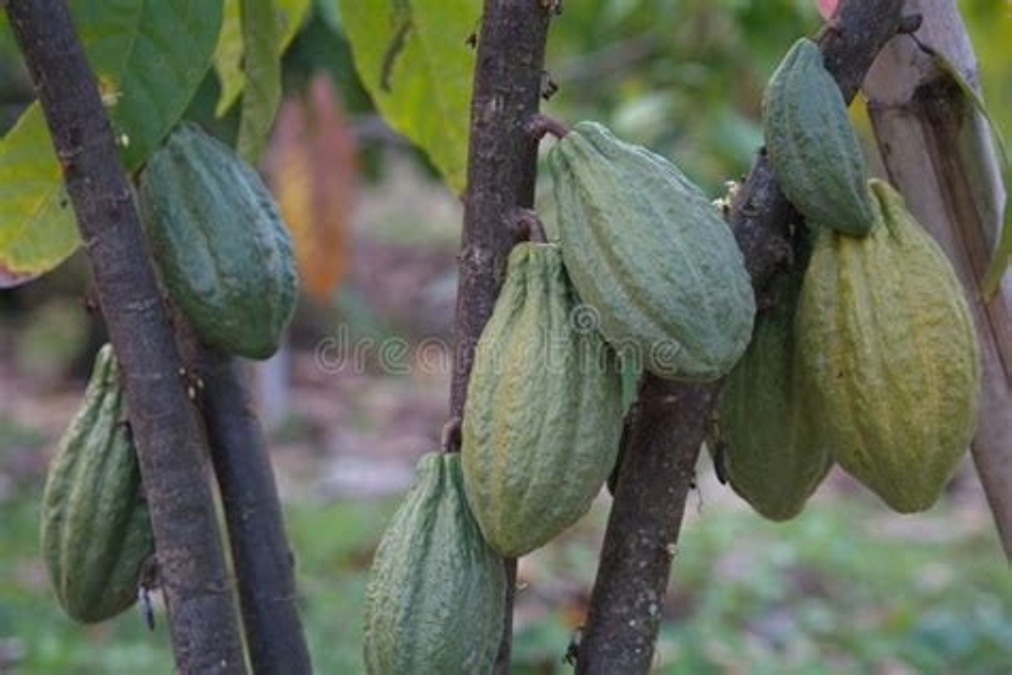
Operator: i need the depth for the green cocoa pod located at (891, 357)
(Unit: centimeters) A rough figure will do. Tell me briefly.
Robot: The distance between the lens and the green cocoa pod located at (891, 357) is 106 cm.
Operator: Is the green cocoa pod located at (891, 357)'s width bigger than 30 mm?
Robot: yes
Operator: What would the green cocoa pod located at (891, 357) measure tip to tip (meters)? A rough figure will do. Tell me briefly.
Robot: Taking its longest dimension, the green cocoa pod located at (891, 357) measures about 0.15 m.
